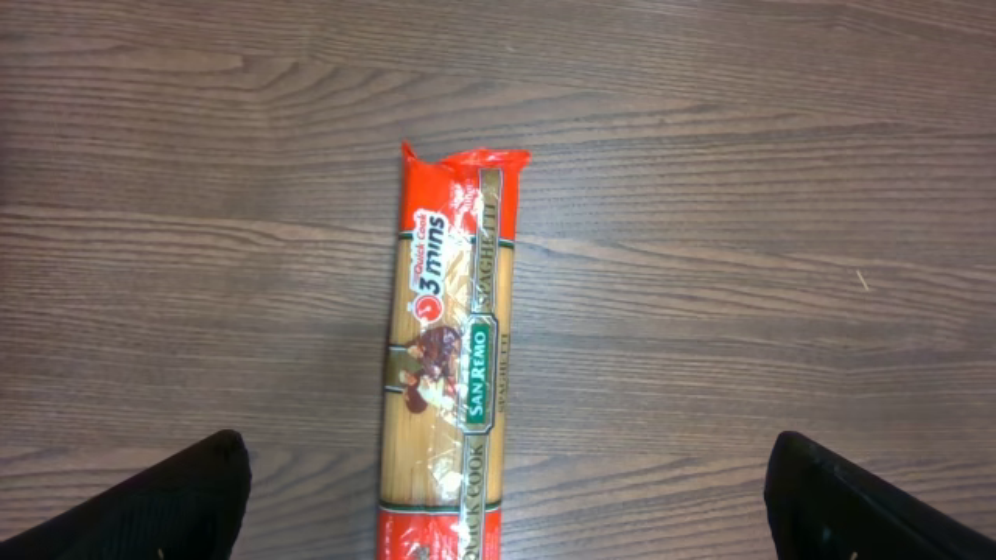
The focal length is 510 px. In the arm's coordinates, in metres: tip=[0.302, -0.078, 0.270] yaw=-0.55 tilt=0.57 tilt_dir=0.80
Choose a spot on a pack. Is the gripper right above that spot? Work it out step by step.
Pack: pixel (453, 358)
Spot straight below the gripper: (446, 367)
Offset right in the picture ≈ 0.004 m
Offset up in the picture ≈ 0.006 m
Picture right, in the arm's axes = (cos(yaw), sin(yaw)) = (cos(-0.55), sin(-0.55)) = (0.853, -0.523)
Picture up, in the arm's axes = (-sin(yaw), cos(yaw)) = (0.523, 0.853)
Move = offset right × picture right + offset up × picture up = 0.004 × (0.853, -0.523) + 0.006 × (0.523, 0.853) = (0.007, 0.003) m
New position = tip + move = (0.302, -0.078) + (0.007, 0.003) = (0.309, -0.075) m
Distance to move = √(0.007² + 0.003²) = 0.008 m
Lined up (within 0.02 m)? 0.008 < 0.02, so yes
